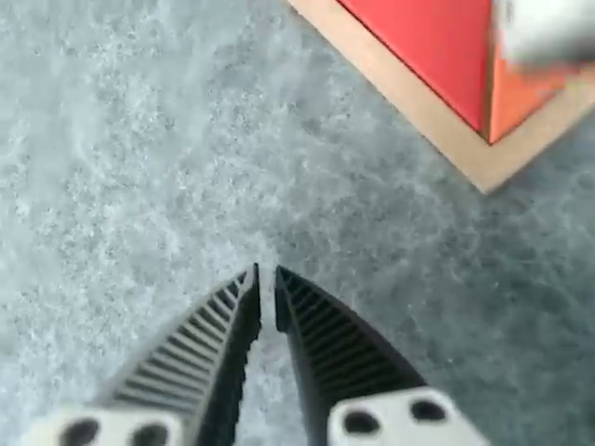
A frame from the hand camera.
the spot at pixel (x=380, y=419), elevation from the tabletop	0.052 m.
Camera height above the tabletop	0.123 m.
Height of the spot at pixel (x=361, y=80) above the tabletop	0.000 m.
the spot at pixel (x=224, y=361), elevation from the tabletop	0.043 m.
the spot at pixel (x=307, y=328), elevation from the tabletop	0.028 m.
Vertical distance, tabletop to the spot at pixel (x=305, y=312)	0.022 m.
